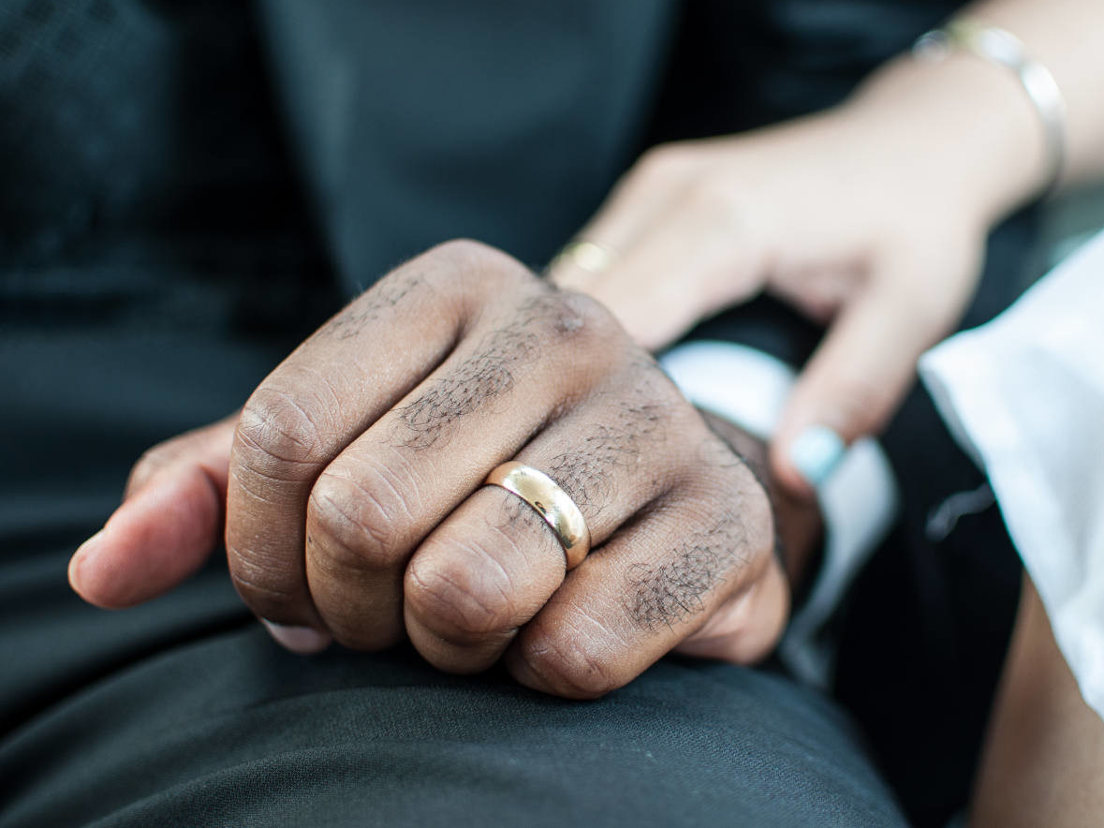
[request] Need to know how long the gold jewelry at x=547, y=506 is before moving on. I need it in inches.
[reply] The longest visible dimension of the gold jewelry at x=547, y=506 is 0.9 in.
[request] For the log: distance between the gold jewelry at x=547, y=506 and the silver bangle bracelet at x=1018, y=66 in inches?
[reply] The segment joining the gold jewelry at x=547, y=506 and the silver bangle bracelet at x=1018, y=66 has a length of 9.5 in.
